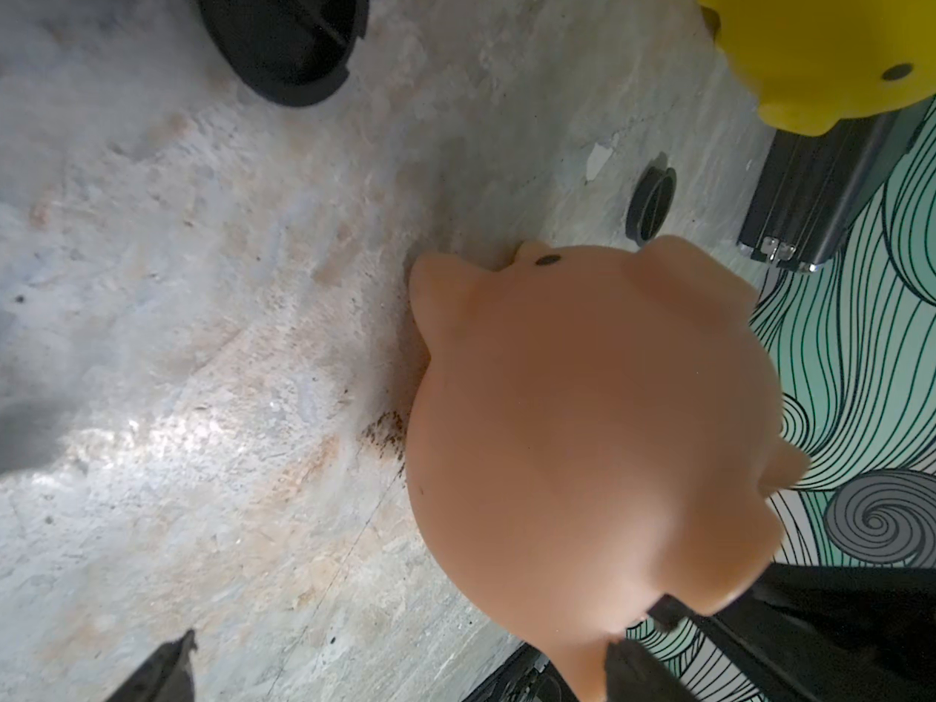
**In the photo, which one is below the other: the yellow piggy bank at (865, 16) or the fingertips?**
the fingertips

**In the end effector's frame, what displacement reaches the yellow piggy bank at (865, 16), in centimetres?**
15.8 to the right, 11.4 up, 13.9 forward

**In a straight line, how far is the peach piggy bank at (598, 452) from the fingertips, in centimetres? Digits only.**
6.2

